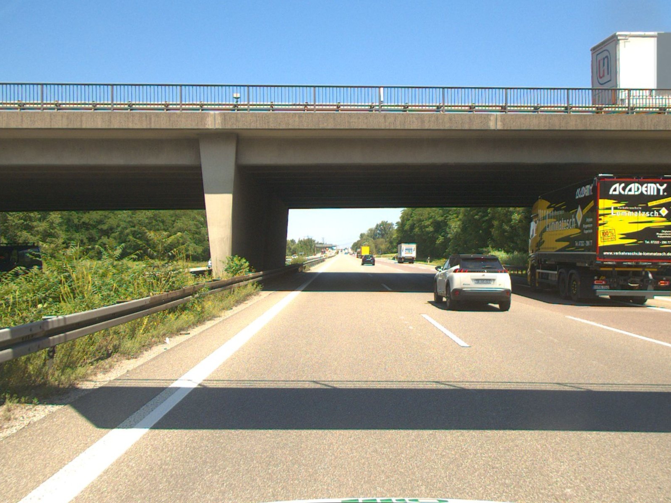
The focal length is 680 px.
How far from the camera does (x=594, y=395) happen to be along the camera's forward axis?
7431 millimetres

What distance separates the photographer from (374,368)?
9.16m

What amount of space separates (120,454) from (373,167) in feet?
82.1

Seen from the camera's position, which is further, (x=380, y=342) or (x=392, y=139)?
(x=392, y=139)

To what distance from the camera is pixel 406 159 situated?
2696 cm

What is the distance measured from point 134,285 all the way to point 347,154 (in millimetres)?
14559

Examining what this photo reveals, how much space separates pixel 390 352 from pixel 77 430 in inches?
217

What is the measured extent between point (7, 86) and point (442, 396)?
23106 millimetres

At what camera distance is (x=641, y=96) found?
28.9m

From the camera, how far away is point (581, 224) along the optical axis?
73.9 feet

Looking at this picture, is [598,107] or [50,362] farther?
[598,107]

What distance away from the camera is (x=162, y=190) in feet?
132

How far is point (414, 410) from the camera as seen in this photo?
263 inches

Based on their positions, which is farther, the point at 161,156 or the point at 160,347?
the point at 161,156

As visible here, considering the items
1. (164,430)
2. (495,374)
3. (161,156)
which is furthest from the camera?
(161,156)

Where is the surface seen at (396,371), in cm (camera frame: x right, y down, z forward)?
(81, 152, 893)

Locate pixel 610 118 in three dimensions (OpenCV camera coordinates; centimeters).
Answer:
(1071, -493, 2597)

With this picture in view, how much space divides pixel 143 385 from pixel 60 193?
1385 inches

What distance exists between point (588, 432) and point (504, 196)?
1683 inches

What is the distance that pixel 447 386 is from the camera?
25.8 feet

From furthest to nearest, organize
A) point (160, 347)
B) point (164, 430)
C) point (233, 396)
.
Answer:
point (160, 347) > point (233, 396) > point (164, 430)

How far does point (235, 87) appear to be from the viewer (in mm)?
25360

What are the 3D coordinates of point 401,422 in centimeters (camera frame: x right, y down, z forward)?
(61, 149, 621)
